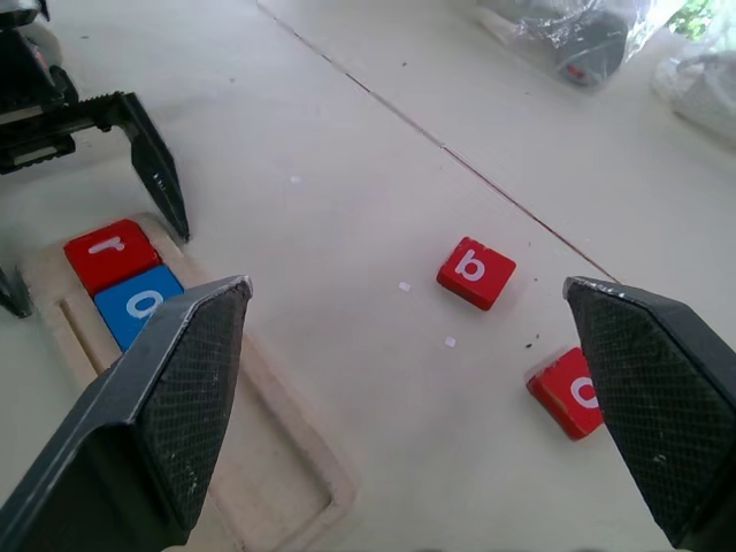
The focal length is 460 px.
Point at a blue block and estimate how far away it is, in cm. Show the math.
Pixel: (127, 305)
Edges: (107, 324), (178, 283)
Span in pixels = √((178 − 107)² + (324 − 283)²) = 82 px
Physical span ≈ 3.3 cm
Depth = focal length × physical span / span in pixels = 460 × 3.3 / 82 = 18.5 cm
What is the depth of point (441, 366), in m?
0.199
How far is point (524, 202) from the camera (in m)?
0.267
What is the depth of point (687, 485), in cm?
6.4
